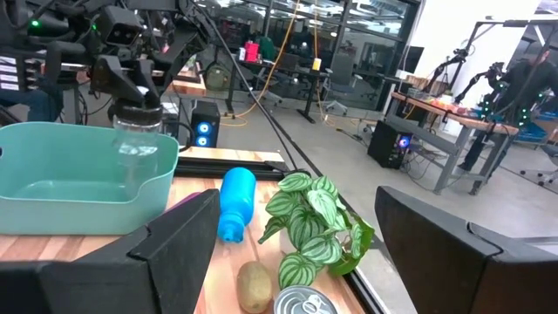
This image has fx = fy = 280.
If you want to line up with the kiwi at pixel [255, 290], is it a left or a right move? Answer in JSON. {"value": "left"}
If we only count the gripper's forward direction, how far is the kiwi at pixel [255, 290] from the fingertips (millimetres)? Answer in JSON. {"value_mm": 191}
